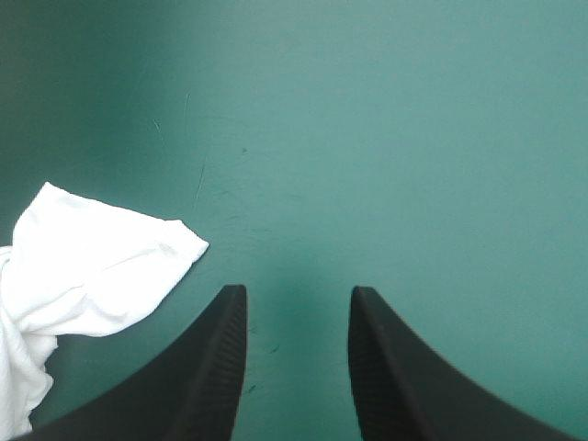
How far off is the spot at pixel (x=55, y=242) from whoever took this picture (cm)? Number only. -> 34.9
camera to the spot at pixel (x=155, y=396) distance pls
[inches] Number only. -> 2.8
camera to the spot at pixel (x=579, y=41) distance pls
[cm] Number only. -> 38.2
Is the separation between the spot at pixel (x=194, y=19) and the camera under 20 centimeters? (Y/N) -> N.
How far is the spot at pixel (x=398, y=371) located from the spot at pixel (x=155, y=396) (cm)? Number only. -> 4.0
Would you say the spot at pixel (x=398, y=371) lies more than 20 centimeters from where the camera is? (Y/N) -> N.
